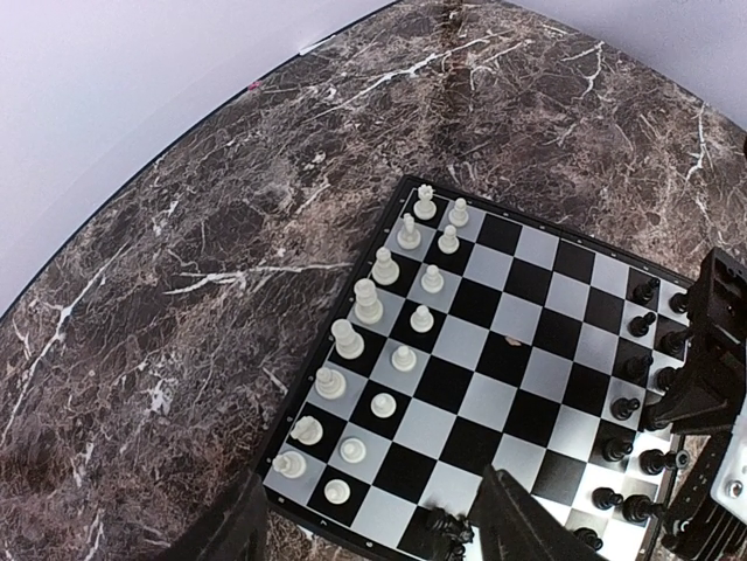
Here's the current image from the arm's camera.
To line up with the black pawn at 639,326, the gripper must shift right.
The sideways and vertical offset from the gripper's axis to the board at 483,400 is 3.0 inches to the right and 3.3 inches down.
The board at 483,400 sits 9.7 inches from the camera.
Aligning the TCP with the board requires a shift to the right.
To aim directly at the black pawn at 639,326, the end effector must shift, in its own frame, down.
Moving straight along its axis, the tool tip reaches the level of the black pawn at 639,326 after 5.8 inches.
